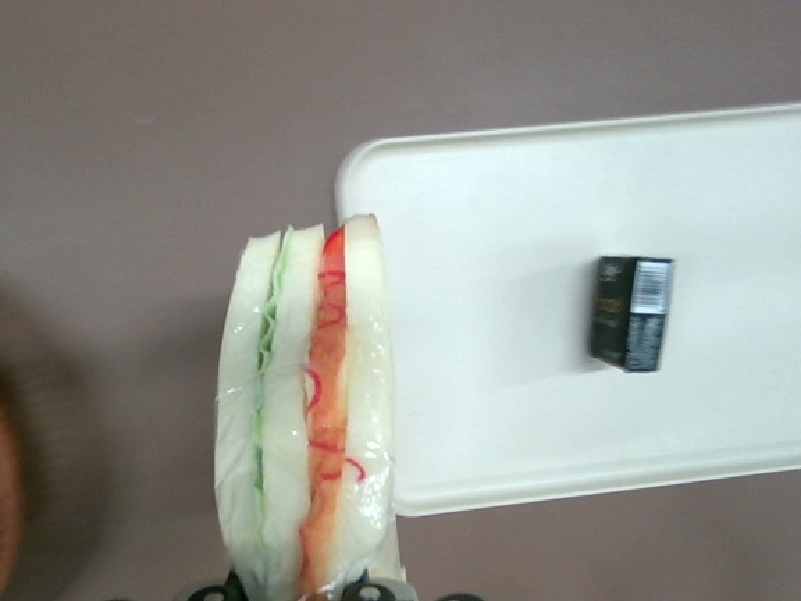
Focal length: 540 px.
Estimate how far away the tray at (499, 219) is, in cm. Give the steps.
Actual span ≈ 27.0 cm
Opposite edges: (575, 124), (606, 491)
Apparent span = √((606 − 575)² + (491 − 124)²) = 368 px
Depth = focal length × actual span / apparent span = 540 × 27.0 / 368 = 39.6 cm
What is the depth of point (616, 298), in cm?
34.7
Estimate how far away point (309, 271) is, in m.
0.152
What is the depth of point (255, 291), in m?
0.151
